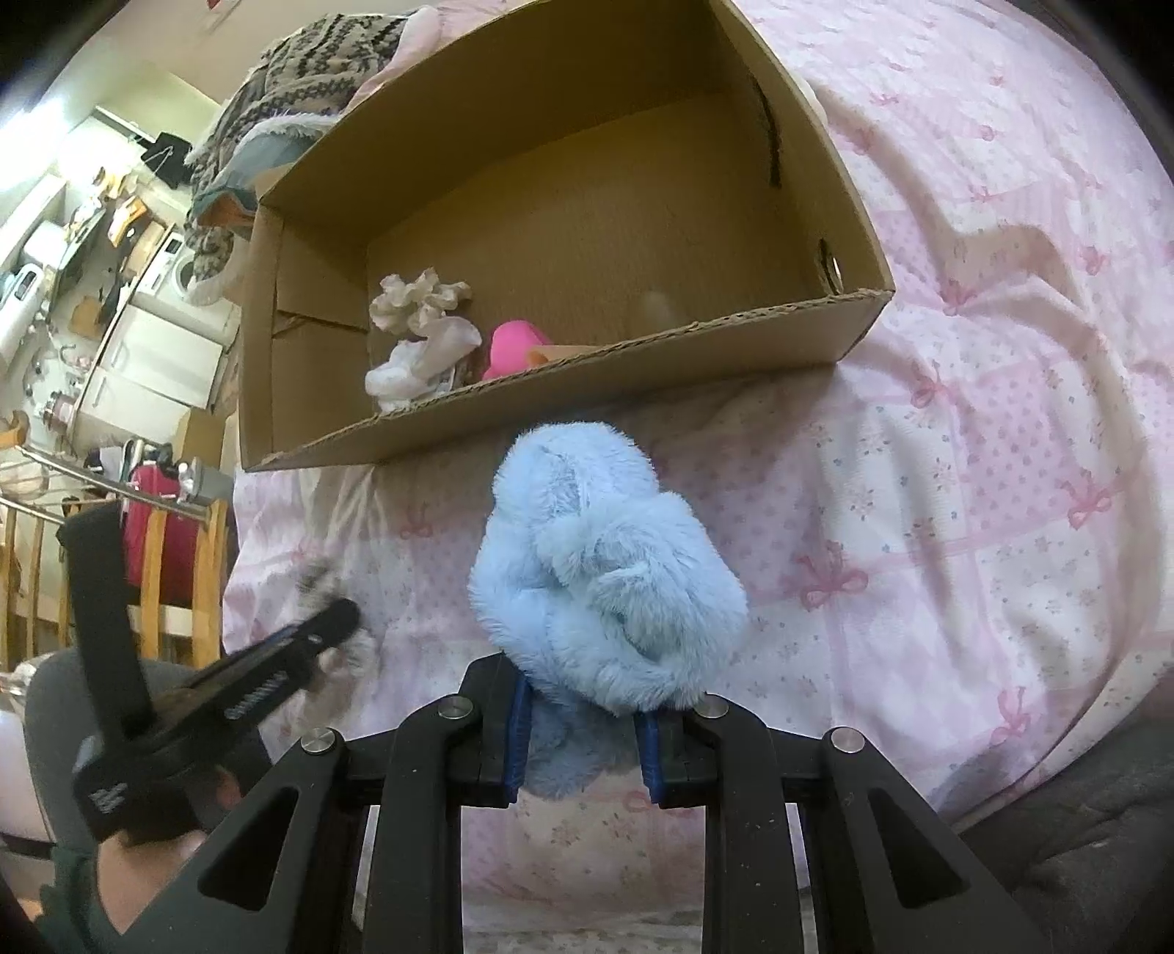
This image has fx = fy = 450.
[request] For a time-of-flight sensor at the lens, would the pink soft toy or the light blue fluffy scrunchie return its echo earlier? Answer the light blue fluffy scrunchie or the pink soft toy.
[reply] the light blue fluffy scrunchie
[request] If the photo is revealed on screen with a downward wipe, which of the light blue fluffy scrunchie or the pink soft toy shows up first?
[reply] the pink soft toy
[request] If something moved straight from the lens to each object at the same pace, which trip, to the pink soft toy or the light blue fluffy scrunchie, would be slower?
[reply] the pink soft toy
